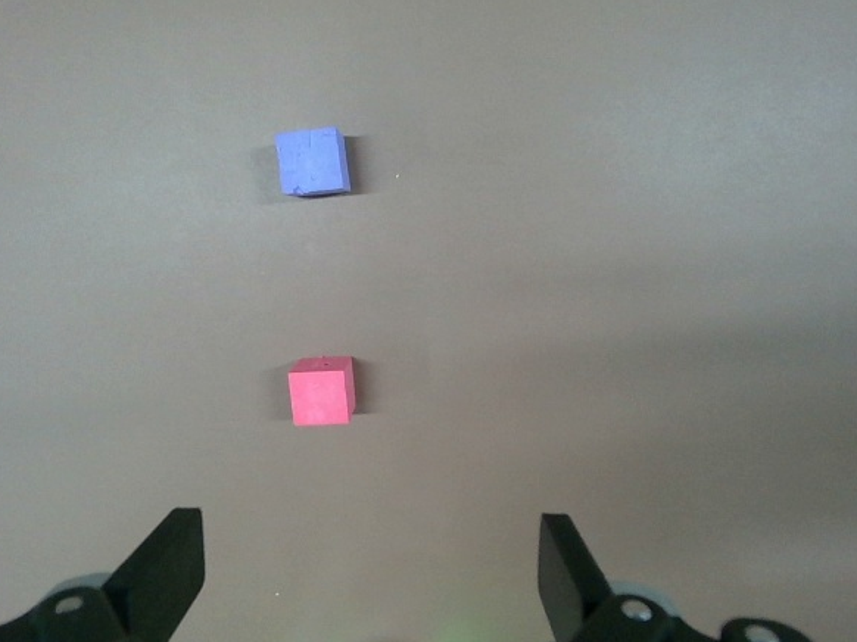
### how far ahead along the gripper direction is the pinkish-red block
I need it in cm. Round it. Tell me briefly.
Approx. 44 centimetres.

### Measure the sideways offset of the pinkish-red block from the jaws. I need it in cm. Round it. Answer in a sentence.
My estimate is 8 centimetres to the left.

